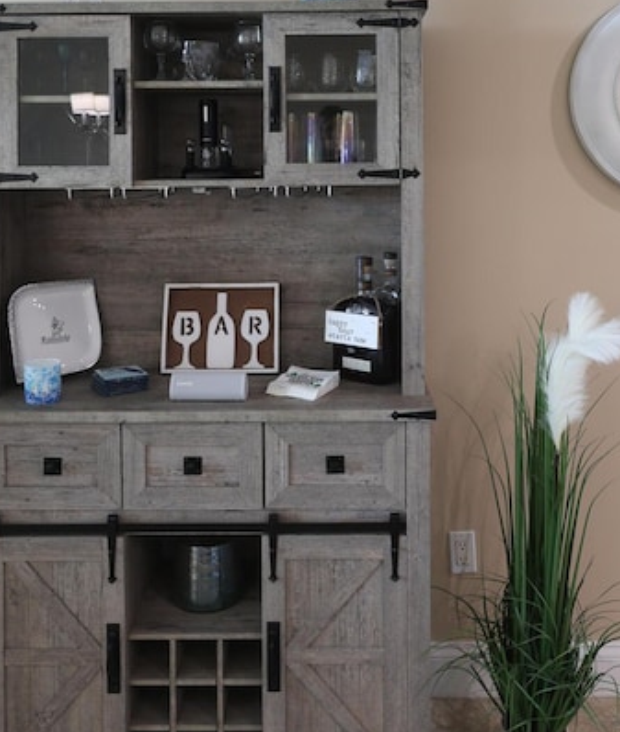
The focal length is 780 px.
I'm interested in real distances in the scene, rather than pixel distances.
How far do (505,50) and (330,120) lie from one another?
0.63m

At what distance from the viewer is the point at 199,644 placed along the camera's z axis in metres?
2.02

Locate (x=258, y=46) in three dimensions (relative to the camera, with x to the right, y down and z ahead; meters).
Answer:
(-0.13, -0.80, 1.88)

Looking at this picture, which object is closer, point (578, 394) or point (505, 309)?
point (578, 394)

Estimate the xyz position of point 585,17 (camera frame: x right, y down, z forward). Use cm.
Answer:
(77, -98, 206)

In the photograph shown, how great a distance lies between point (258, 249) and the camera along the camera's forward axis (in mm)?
2164

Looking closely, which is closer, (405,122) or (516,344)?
(405,122)

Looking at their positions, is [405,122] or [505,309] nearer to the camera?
[405,122]

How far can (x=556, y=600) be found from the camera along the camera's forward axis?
6.17 feet

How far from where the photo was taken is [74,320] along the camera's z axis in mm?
2120

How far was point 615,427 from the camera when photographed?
2.25 meters

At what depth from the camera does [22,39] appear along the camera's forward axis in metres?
1.78

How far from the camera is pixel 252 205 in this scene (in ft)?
7.02

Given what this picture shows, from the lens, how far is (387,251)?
6.95ft

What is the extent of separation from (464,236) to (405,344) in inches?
18.8

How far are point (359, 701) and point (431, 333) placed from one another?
936mm

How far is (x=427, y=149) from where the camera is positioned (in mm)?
2126

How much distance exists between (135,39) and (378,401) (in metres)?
1.05

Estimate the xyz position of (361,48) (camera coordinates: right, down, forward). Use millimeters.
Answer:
(123, -758, 1779)

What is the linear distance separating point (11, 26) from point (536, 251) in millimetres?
1479

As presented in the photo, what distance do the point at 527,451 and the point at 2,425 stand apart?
123cm
